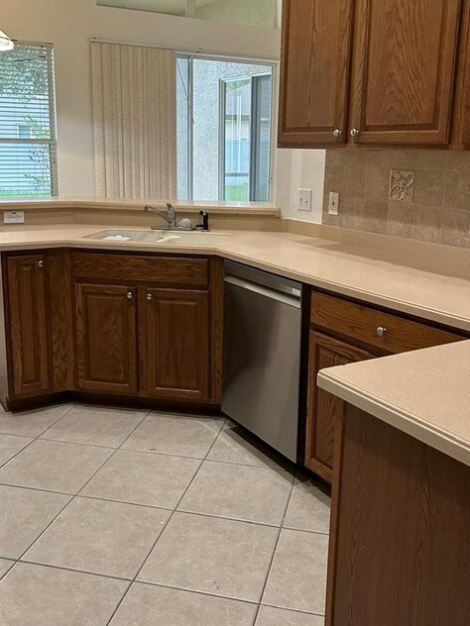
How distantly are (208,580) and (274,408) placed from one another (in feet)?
2.64

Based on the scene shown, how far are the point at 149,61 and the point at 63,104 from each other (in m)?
1.01

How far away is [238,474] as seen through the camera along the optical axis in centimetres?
260

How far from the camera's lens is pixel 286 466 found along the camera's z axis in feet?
8.79

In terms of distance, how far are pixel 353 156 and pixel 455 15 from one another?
0.94m

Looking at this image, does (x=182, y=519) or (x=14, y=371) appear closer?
(x=182, y=519)

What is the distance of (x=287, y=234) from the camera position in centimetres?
325

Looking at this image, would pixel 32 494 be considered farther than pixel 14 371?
No

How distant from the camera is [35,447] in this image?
2.81 meters

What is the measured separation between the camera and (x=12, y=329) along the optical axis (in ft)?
9.74

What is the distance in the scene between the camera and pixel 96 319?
304cm

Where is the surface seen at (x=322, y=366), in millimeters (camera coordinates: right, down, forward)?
(330, 201, 2292)

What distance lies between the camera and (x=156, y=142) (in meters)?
6.37

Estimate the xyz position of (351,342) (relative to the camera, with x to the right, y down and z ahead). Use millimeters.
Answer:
(413, 102, 2153)

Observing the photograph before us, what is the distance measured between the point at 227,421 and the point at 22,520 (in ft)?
3.68

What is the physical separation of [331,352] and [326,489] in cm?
62

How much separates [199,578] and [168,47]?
566cm

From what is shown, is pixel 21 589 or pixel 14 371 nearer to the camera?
pixel 21 589

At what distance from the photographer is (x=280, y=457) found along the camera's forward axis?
2746 mm

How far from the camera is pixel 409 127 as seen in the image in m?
2.12

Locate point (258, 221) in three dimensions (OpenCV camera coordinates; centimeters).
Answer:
(13, -51, 335)

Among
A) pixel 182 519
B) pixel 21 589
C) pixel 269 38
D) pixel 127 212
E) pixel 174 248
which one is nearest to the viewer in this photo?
pixel 21 589

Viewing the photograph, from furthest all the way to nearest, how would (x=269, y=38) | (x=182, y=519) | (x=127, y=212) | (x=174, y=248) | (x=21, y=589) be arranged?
(x=269, y=38)
(x=127, y=212)
(x=174, y=248)
(x=182, y=519)
(x=21, y=589)
